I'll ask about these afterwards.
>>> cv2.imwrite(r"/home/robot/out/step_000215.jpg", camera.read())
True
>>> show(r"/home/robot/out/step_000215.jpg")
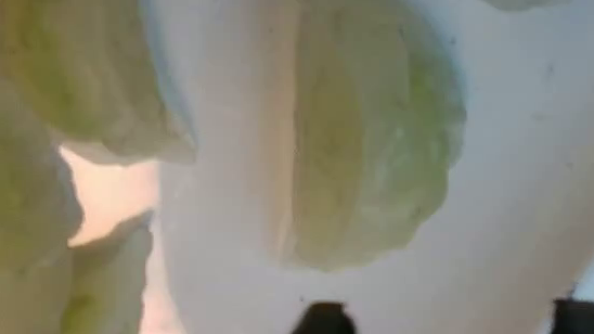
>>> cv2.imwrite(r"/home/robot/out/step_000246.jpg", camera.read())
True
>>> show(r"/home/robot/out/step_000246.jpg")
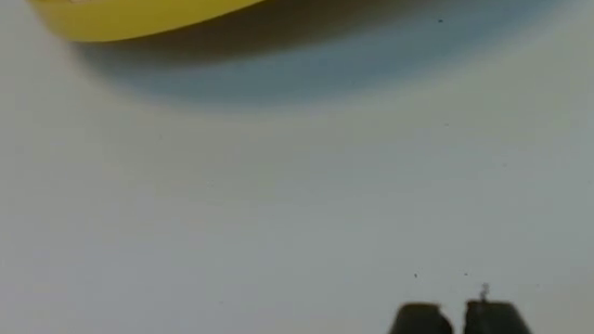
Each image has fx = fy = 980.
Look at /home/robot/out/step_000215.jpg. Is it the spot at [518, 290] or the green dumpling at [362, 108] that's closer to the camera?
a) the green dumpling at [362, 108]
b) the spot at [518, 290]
a
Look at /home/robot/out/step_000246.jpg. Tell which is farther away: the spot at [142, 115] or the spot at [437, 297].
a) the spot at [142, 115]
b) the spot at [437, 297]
a
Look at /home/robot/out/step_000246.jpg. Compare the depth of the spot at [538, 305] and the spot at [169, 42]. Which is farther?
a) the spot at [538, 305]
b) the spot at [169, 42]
b
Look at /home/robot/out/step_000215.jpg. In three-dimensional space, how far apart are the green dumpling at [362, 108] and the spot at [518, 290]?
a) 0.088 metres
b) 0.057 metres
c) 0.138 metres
b
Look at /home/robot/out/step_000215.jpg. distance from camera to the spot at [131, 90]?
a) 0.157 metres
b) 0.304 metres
a
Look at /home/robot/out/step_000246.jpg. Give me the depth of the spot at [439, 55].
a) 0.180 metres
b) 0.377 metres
b
